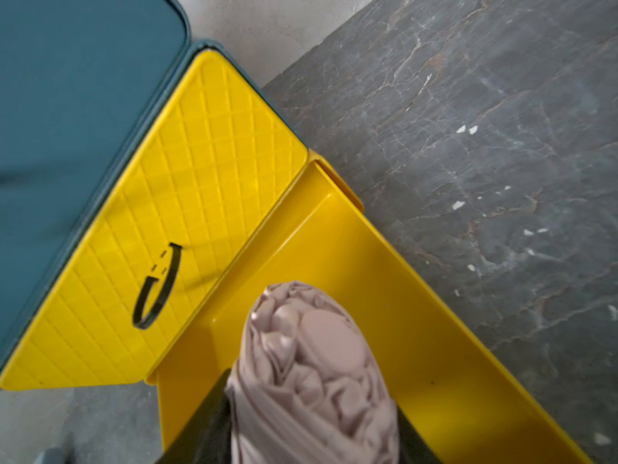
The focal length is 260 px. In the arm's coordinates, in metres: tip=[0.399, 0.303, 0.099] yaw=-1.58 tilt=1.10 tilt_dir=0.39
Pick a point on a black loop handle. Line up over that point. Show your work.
Black loop handle: pixel (157, 285)
Spot straight below the gripper: (388, 383)
Error right in the image: about -0.081 m
Error up in the image: about 0.042 m
Image right, in the arm's axes = (cos(yaw), sin(yaw)) = (cos(-1.58), sin(-1.58)) = (-0.009, -1.000)
Image up, in the arm's axes = (-sin(yaw), cos(yaw)) = (1.000, -0.009)
Move = error right * image right + error up * image up = -0.081 * (-0.009, -1.000) + 0.042 * (1.000, -0.009) = (0.043, 0.081) m
Goal = tip + move = (0.399, 0.303) + (0.043, 0.081) = (0.442, 0.384) m
Length of the move = sqrt(0.043^2 + 0.081^2) = 0.092 m
Lined up already (within 0.02 m)? 0.092 >= 0.02, so no
